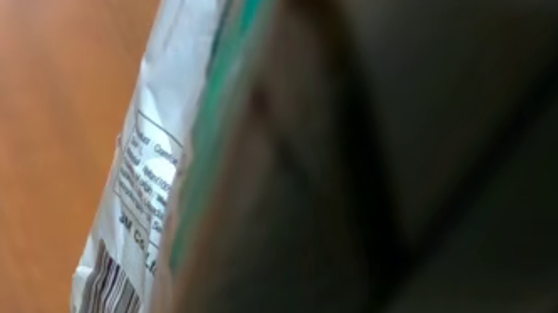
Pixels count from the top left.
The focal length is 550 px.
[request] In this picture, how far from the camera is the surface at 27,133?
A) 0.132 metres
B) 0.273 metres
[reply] B
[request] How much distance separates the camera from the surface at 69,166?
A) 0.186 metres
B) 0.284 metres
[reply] B
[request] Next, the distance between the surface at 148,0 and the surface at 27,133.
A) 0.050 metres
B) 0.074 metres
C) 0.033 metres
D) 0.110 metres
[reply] D
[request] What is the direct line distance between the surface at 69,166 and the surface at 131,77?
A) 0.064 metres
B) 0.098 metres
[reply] A
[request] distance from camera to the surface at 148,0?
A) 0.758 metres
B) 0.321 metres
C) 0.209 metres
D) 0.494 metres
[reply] B
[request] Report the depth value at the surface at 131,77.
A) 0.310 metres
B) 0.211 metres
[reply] A
